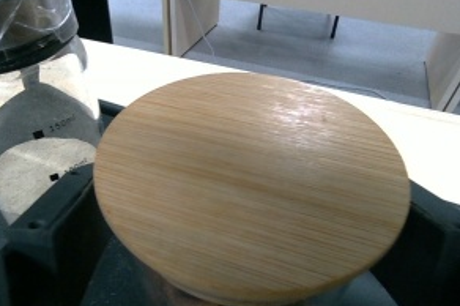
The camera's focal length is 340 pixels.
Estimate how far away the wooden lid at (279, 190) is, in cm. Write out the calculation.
Physical size: about 5.3 cm
Endpoints: (96, 190), (408, 190)
Size in the image = 408 - 96 = 312 px
Distance from the camera = focal length * physical size / size in the image = 340 * 5.3 / 312 = 5.8 cm
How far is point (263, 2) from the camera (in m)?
1.376
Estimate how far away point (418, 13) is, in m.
1.193
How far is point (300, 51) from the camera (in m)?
1.802
